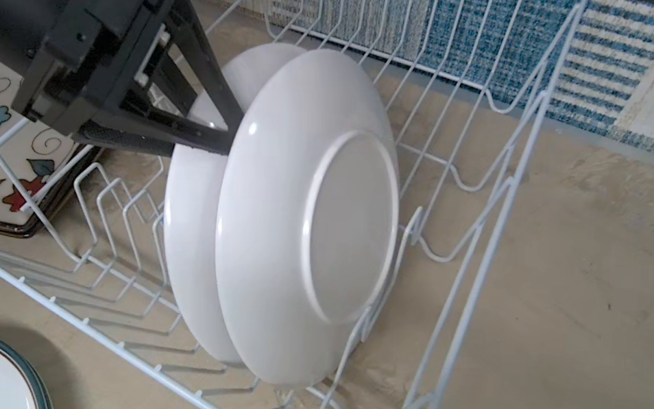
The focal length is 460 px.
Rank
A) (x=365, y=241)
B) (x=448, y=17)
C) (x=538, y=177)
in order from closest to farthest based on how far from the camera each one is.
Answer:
(x=365, y=241) → (x=538, y=177) → (x=448, y=17)

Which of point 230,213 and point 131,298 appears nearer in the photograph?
point 230,213

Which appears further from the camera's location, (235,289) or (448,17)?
(448,17)

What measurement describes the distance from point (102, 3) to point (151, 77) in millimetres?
39

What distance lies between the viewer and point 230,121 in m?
0.240

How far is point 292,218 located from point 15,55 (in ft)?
0.454

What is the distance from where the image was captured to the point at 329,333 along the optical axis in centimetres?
28.1

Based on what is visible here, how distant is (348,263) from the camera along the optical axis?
11.19 inches

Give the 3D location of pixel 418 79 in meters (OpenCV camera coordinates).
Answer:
(0.099, -0.129, 0.544)

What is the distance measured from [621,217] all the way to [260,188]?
0.361 m

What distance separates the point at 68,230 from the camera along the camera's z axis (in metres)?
0.412

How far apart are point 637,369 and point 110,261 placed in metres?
0.428

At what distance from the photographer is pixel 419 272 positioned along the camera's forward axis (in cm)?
39.7

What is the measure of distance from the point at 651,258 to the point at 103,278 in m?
0.467

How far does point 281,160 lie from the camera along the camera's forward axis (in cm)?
23.3

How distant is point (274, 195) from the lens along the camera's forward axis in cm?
23.0

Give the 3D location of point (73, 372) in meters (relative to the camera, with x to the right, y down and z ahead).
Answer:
(-0.200, 0.123, 0.337)

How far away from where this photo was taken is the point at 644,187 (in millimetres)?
460

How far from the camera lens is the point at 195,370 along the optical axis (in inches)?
13.40

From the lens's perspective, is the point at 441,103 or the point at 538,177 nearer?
the point at 538,177

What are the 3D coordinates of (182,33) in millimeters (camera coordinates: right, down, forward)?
(-67, -73, 211)

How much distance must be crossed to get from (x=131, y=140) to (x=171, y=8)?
0.194ft

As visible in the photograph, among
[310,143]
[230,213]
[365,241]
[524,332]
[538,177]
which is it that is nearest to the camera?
[230,213]
